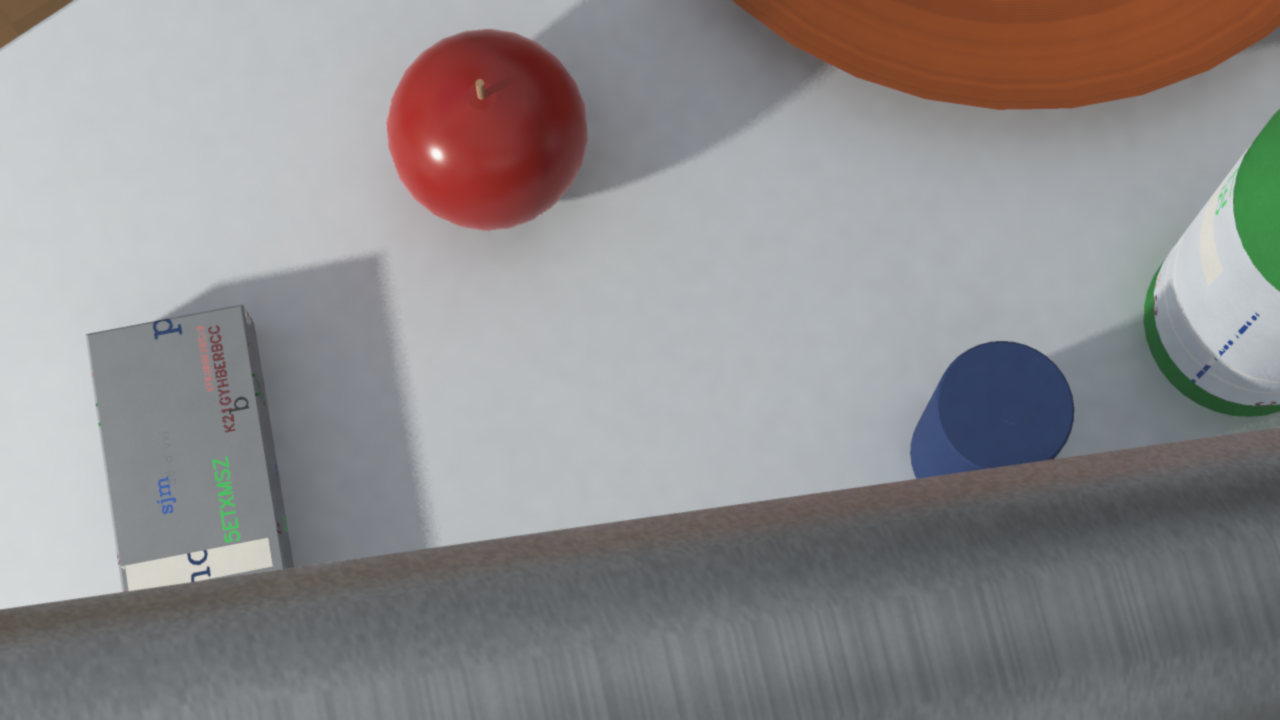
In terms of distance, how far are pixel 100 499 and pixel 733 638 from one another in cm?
40.3

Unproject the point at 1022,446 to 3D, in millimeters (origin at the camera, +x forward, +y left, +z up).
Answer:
(652, -110, -25)

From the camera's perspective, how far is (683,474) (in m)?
0.713

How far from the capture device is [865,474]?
71.3 centimetres

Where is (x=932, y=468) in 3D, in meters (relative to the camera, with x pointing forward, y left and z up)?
(0.684, -0.088, -0.033)

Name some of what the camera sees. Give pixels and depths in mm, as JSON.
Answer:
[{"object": "cylinder", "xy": [993, 412], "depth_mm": 654}]

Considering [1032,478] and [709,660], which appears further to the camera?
[1032,478]

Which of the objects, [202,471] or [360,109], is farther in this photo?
[360,109]

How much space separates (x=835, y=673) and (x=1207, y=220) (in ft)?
1.097

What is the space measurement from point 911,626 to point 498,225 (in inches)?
14.36

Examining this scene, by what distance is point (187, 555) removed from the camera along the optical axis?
682 millimetres

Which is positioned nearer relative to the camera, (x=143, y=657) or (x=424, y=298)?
(x=143, y=657)

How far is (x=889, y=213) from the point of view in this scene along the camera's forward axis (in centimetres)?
73.6

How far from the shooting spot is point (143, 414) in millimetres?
693

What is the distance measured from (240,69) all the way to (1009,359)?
0.896 feet

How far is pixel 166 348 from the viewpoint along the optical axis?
699 mm

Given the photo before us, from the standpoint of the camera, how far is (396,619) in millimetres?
340

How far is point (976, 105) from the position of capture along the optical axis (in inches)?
28.42
